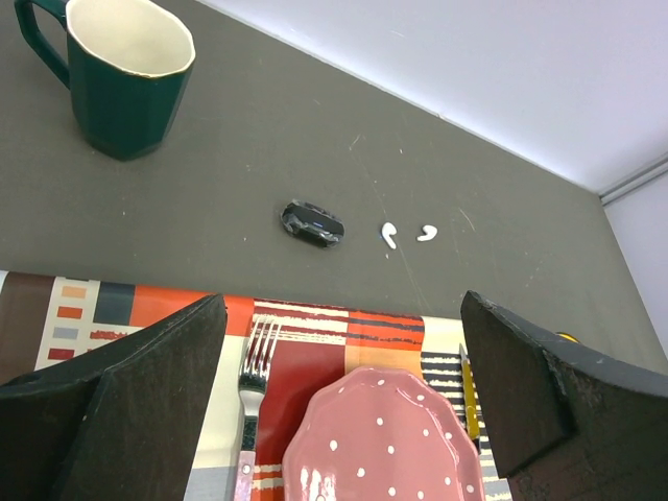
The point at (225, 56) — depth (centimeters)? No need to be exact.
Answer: 49 cm
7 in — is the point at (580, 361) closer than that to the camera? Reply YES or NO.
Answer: YES
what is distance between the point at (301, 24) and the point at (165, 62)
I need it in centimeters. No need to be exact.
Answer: 32 cm
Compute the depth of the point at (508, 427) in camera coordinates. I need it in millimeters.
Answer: 106 mm
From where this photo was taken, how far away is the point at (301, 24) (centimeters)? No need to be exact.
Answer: 58 cm
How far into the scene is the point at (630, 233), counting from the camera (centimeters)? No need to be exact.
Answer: 86 cm
